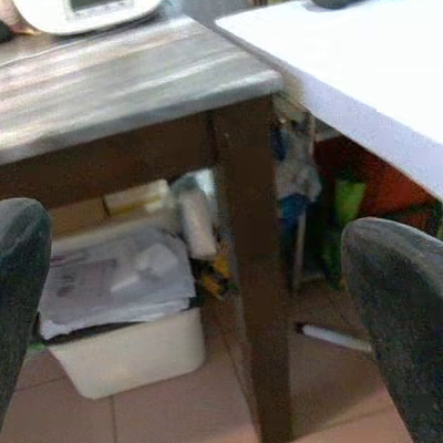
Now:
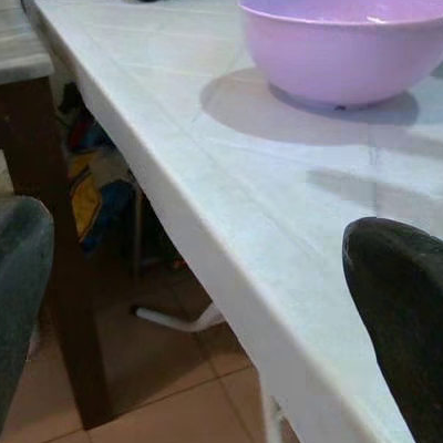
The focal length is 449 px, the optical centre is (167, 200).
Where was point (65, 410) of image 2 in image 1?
[242, 426]
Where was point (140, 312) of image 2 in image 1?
[308, 330]
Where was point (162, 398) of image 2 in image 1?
[343, 421]
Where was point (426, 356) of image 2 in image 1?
on the gripper
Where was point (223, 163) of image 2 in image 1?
out of view
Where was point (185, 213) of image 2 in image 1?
out of view
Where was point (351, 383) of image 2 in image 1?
out of view
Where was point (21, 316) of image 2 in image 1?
on the gripper
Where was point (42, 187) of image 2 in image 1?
[257, 201]
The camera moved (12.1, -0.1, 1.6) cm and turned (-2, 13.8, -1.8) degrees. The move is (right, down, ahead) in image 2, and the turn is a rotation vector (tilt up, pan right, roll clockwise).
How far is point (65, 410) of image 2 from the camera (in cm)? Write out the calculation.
In image 1: (242, 426)
Lens distortion: small
Without the rotation = (242, 426) rotated by (2, -13.8, 1.8) degrees = (126, 405)
Shift in x = 126 − 65 = 61 px
Pixels from centre = 126 − 167 = -41 px
Depth = (focal length × move right − pixels from centre × move ahead) / shift = (449 × 12.1 − (-41) × 1.6) / 61 = (5432.9 − (-65.6)) / 61 = 5498.5 / 61 = 90.1 cm
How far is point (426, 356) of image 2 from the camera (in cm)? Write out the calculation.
In image 1: it moves with the camera, so can't triangulate
Estimated depth ≈ 7.1 cm
